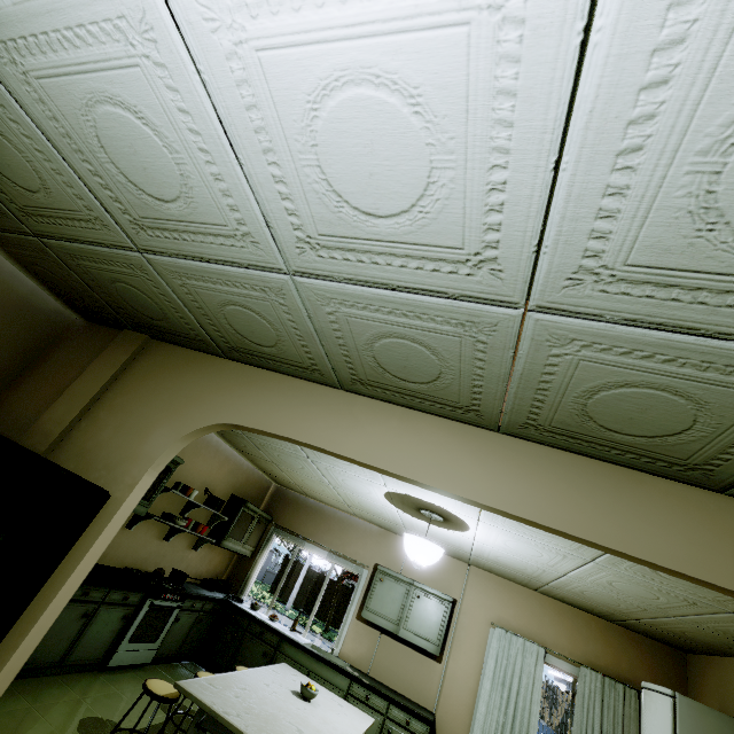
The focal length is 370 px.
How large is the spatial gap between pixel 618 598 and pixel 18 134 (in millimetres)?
6001

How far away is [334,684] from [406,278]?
5.92m

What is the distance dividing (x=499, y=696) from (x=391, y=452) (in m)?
5.14

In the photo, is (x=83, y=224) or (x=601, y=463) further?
(x=83, y=224)

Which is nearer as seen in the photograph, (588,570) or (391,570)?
(588,570)

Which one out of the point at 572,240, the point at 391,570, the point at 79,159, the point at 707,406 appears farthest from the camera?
the point at 391,570

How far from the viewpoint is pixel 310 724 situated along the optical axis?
9.64 ft

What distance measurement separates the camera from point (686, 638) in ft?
13.9

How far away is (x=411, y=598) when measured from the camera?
558cm

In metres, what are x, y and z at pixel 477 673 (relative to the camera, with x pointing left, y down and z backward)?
(-1.56, 4.33, -5.18)

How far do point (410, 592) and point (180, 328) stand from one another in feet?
16.9

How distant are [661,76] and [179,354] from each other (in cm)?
310

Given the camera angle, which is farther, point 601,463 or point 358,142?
point 601,463

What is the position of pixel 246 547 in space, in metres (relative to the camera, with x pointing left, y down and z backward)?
(2.12, 3.16, -6.43)

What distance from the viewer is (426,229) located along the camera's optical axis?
1.19m

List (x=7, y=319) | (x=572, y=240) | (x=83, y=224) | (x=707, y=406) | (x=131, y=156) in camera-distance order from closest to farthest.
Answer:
(x=572, y=240) < (x=707, y=406) < (x=131, y=156) < (x=83, y=224) < (x=7, y=319)

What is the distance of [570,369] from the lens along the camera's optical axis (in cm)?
144

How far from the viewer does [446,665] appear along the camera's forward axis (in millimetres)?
5297

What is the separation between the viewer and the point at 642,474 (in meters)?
1.83

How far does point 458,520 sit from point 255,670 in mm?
2463

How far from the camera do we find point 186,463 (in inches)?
204

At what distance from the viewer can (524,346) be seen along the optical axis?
4.72 ft

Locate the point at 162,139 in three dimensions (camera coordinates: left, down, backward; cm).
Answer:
(73, -81, -131)
